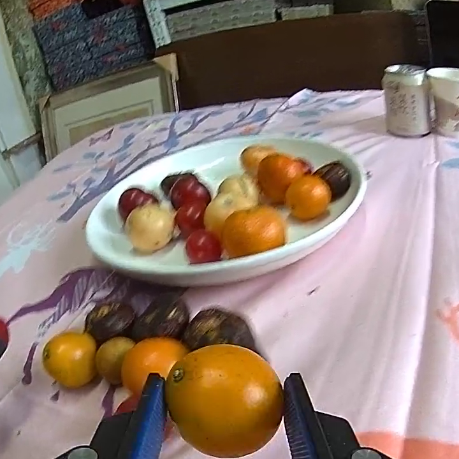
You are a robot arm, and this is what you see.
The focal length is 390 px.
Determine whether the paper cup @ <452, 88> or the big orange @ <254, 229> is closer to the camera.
The big orange.
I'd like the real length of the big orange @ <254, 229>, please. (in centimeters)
~4.6cm.
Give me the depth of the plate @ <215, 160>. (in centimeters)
~44.3cm.
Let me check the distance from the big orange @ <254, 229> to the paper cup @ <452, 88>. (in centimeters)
~35.0cm.
